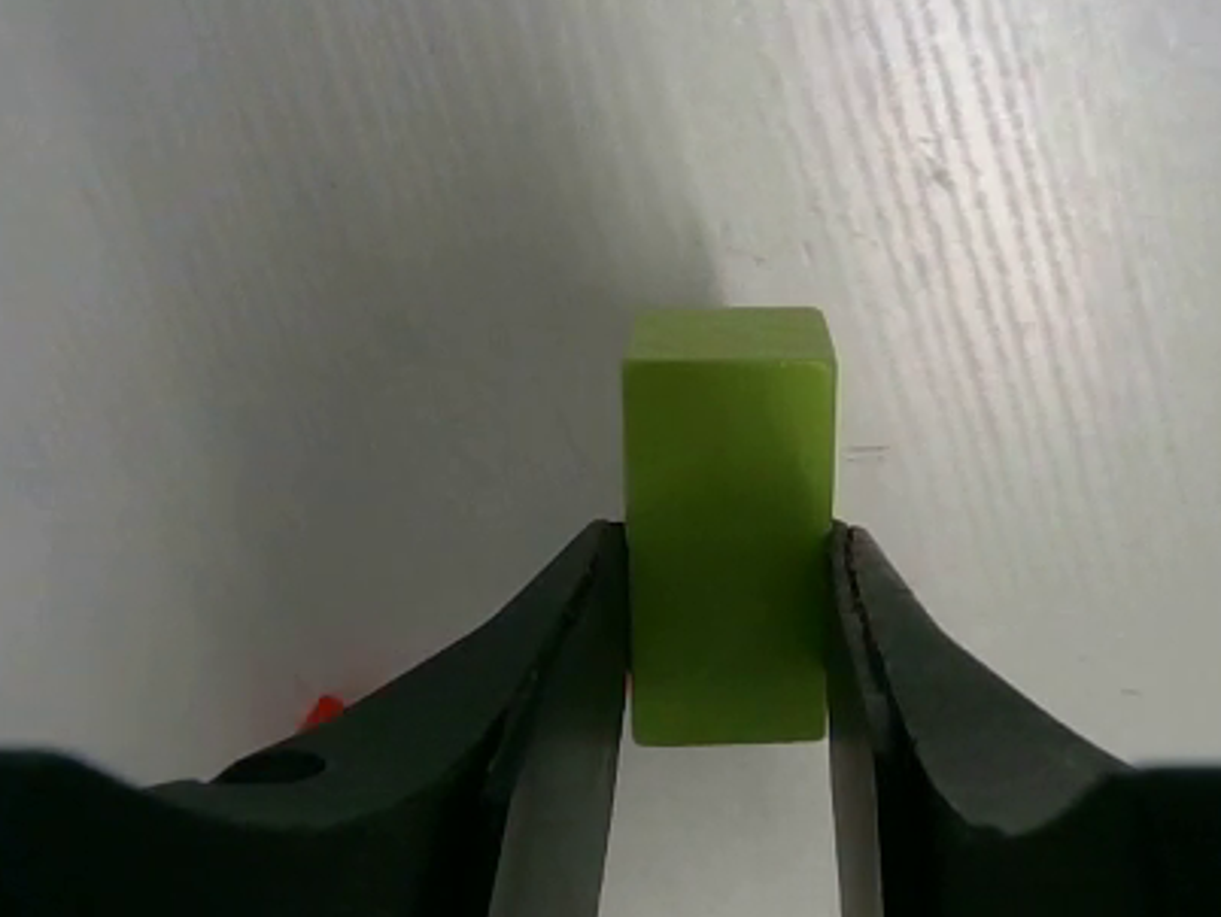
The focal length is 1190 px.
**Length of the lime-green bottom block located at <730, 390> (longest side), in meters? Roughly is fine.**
0.05 meters

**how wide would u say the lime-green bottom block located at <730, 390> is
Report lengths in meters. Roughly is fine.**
0.02 meters

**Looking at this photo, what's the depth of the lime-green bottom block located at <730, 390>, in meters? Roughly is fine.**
0.13 meters

